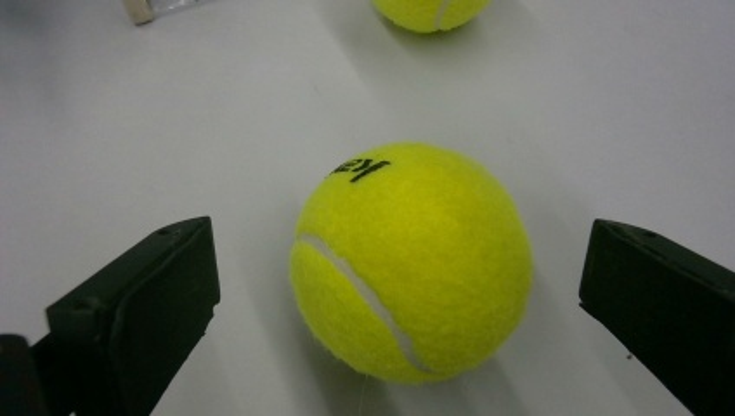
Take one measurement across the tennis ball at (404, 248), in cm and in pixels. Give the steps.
True size ~ 5.8 cm
Edges: (371, 149), (447, 376)
Apparent size = sqrt((447 - 371)**2 + (376 - 149)**2) = 239 px
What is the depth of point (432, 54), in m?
0.185
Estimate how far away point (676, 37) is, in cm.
18.5
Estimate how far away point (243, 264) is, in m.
0.145
